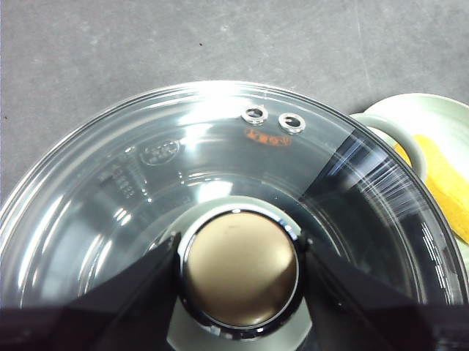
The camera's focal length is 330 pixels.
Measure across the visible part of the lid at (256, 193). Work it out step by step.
Real span ≈ 22.8 cm
Endpoints: (10, 196), (425, 191)
Apparent span = sqrt((425 - 10)^2 + (196 - 191)^2) = 415 px
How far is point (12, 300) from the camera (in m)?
0.166
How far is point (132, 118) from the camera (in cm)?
19.6
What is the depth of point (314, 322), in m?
0.117
